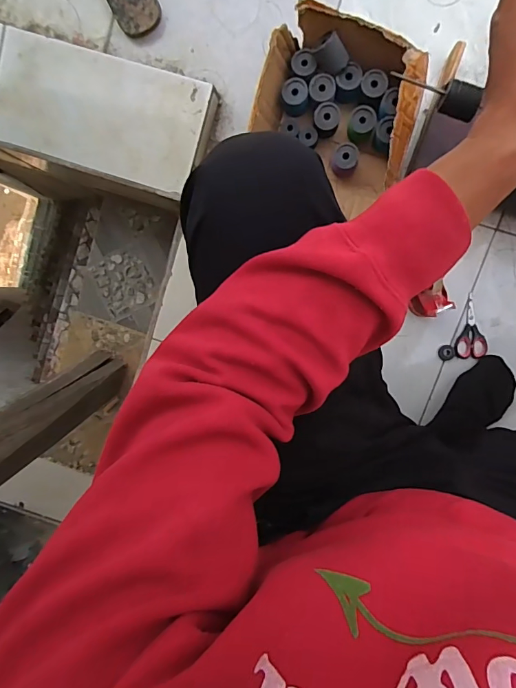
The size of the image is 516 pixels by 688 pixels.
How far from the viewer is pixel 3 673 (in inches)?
6.41

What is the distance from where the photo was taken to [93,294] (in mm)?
1012

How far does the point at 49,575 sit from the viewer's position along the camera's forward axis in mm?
201

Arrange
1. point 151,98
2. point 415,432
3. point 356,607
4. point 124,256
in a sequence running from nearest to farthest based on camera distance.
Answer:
point 356,607
point 415,432
point 151,98
point 124,256

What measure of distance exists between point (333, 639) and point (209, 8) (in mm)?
954

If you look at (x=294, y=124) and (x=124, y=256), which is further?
(x=124, y=256)

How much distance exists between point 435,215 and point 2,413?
2.420 feet

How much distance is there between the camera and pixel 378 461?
1.523 ft

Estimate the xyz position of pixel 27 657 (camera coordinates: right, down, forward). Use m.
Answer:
(-0.092, 0.125, 0.165)

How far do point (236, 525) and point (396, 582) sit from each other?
0.357ft

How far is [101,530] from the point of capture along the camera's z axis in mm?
216

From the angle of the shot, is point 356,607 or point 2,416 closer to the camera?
point 356,607

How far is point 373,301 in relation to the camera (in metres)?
0.284

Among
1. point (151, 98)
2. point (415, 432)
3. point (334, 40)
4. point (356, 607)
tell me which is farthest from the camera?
point (151, 98)

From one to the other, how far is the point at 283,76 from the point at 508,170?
1.937 feet

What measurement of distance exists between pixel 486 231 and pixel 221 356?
682 millimetres

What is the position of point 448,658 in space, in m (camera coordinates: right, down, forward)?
(0.092, 0.153, 0.201)

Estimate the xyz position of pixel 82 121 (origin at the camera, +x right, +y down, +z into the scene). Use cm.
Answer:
(-31.8, -40.5, 75.4)

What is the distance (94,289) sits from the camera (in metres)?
1.007

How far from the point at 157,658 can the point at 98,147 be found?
0.807 meters

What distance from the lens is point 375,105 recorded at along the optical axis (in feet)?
2.335

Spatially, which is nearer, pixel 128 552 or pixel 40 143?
pixel 128 552

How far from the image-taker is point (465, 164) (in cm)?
26.2
